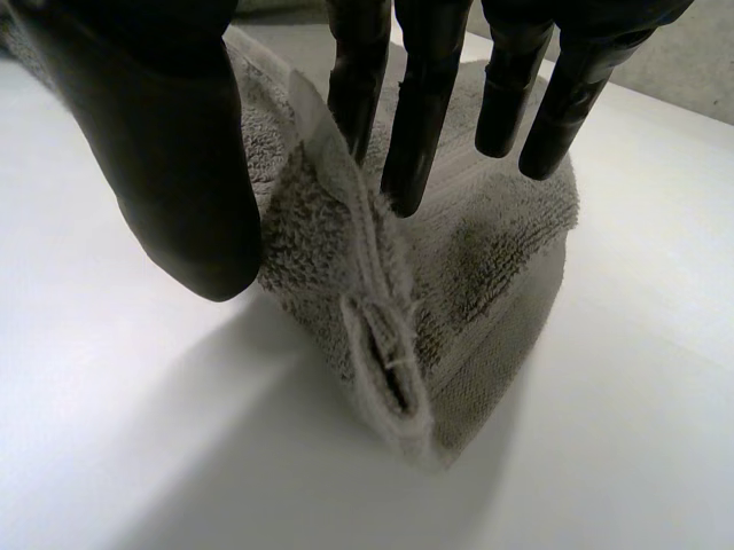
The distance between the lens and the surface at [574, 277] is 0.291 m.
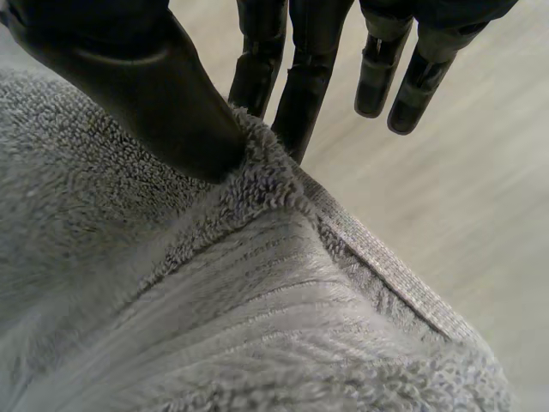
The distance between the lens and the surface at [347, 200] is 0.569 m.
